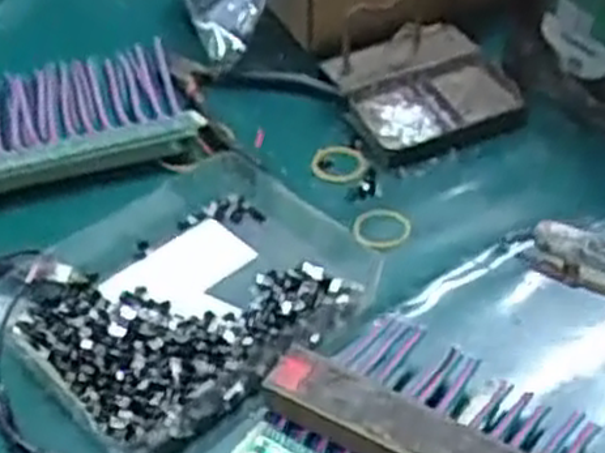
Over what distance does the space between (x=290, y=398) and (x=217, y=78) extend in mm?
313

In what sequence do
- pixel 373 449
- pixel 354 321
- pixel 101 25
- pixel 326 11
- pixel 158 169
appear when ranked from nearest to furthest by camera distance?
pixel 373 449 < pixel 354 321 < pixel 158 169 < pixel 326 11 < pixel 101 25

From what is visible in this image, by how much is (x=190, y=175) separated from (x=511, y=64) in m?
0.240

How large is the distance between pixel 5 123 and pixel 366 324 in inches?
11.18

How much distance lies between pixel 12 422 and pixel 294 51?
1.202 ft

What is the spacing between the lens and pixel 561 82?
673 mm

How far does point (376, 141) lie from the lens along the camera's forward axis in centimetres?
65.4

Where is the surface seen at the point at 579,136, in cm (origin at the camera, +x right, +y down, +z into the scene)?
(18.7, -6.1, 66.8)

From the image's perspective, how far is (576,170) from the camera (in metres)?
0.650

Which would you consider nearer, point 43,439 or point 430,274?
point 43,439

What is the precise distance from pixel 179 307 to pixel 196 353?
0.120 ft

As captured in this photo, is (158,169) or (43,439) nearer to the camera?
(43,439)

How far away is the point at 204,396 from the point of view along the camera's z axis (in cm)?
49.0

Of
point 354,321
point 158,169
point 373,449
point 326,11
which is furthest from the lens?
point 326,11

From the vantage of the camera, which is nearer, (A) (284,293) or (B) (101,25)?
(A) (284,293)

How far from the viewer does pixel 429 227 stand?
59.8 cm

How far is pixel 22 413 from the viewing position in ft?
1.587

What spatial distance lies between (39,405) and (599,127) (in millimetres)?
406

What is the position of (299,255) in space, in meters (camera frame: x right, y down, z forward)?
(-0.002, 0.017, 0.574)

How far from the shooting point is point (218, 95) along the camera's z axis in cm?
70.8

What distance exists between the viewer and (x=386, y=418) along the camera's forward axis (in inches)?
17.91

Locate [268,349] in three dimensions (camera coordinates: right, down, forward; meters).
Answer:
(-0.018, 0.066, 0.517)

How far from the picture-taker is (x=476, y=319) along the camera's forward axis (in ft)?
1.774
